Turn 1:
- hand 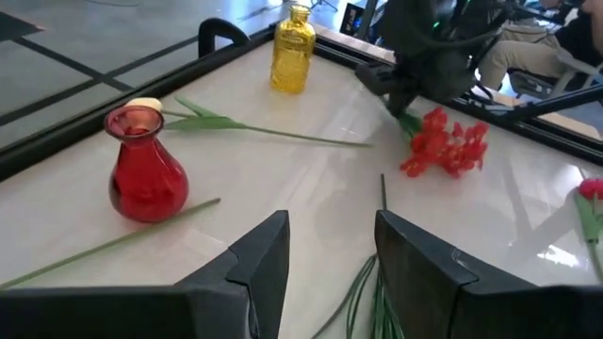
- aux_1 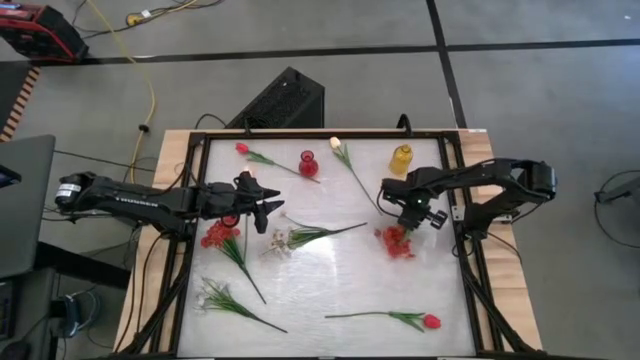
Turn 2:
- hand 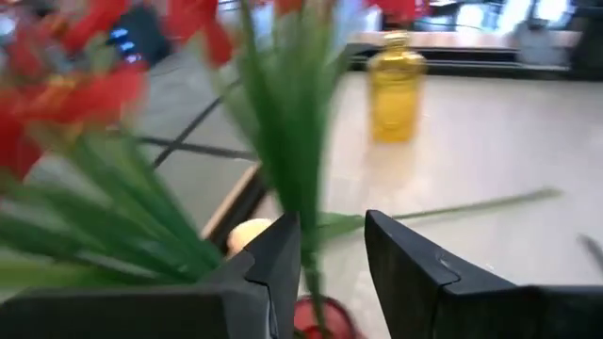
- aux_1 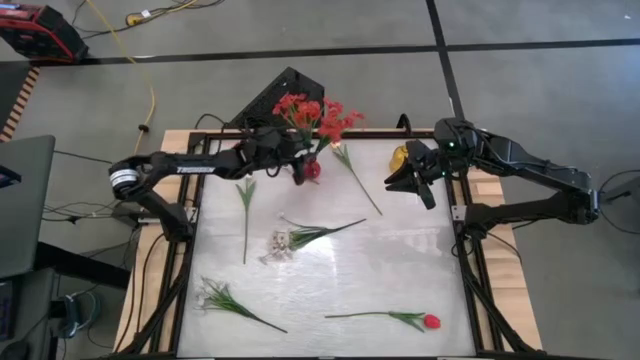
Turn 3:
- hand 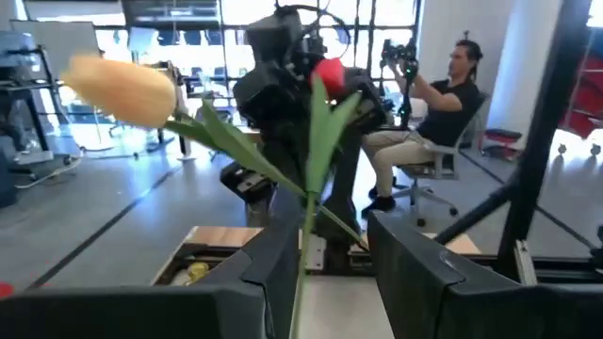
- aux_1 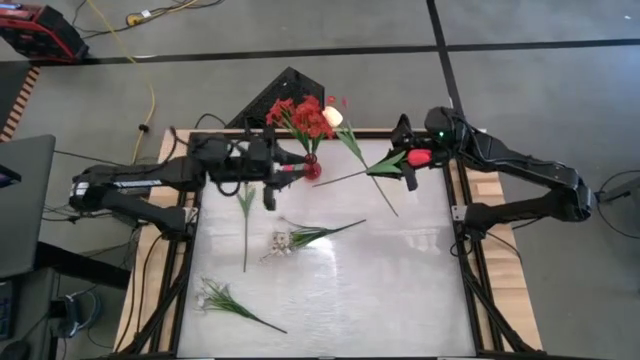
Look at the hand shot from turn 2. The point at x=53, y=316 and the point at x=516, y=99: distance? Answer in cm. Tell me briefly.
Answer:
Best guess: 53.6 centimeters.
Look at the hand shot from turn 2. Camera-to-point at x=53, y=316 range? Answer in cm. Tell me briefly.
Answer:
The camera is 3.6 centimeters from the point at x=53, y=316.
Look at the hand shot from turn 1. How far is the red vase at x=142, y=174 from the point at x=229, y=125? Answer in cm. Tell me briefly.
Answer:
Around 16.8 centimeters.
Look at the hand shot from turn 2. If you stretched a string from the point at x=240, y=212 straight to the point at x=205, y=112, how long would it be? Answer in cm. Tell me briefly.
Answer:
Roughly 197.2 centimeters.
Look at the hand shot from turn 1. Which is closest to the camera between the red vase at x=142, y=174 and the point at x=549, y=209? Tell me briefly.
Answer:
The red vase at x=142, y=174, I think.
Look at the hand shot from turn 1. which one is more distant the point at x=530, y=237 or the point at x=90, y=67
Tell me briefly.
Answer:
The point at x=90, y=67 is deeper.
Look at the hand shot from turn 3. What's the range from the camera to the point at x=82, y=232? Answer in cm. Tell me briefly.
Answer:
I'd estimate 234.8 centimeters.
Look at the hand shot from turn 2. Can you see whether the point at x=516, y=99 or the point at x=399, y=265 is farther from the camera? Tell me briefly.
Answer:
I'd go with the point at x=516, y=99.
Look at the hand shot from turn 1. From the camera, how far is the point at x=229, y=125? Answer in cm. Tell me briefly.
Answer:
The camera is 40.9 centimeters from the point at x=229, y=125.
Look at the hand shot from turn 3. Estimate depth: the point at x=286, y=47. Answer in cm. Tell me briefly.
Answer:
Looks like 33.3 centimeters.
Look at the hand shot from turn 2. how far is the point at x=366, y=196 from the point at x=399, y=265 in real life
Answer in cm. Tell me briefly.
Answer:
Roughly 27.6 centimeters.
